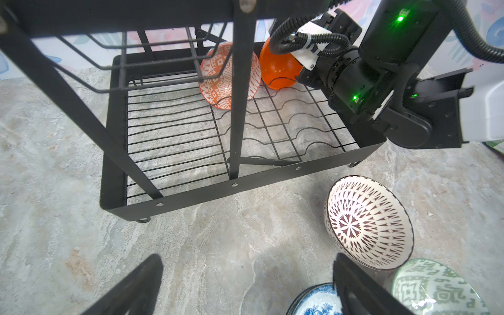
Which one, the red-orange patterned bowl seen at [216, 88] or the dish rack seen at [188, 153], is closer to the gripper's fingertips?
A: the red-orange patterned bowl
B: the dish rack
B
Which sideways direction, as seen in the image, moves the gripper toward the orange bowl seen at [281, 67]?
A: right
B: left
A
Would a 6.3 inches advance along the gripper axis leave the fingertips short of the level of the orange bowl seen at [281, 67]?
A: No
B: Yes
B
